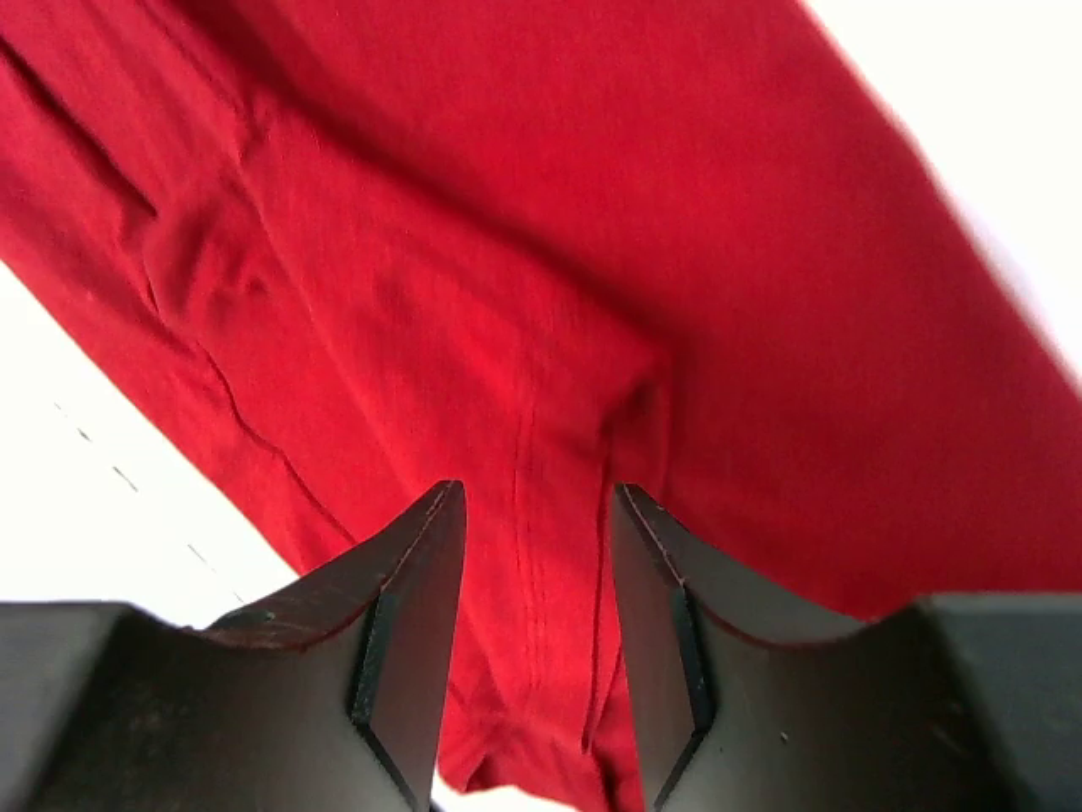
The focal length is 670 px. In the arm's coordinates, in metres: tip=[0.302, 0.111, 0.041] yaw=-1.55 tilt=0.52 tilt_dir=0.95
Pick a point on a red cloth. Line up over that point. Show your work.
Red cloth: pixel (538, 252)
Going straight down, the gripper lands at: (582, 431)
Error right in the image ~ -0.013 m
Error up in the image ~ 0.044 m
Image right, in the arm's axes = (cos(yaw), sin(yaw)) = (cos(-1.55), sin(-1.55)) = (0.021, -1.000)
Image up, in the arm's axes = (-sin(yaw), cos(yaw)) = (1.000, 0.021)
Move = error right * image right + error up * image up = -0.013 * (0.021, -1.000) + 0.044 * (1.000, 0.021) = (0.044, 0.014) m
New position = tip + move = (0.302, 0.111) + (0.044, 0.014) = (0.346, 0.125) m
Length of the move = sqrt(0.044**2 + 0.014**2) = 0.046 m
Lined up to begin with (within 0.02 m)? 0.046 >= 0.02, so no
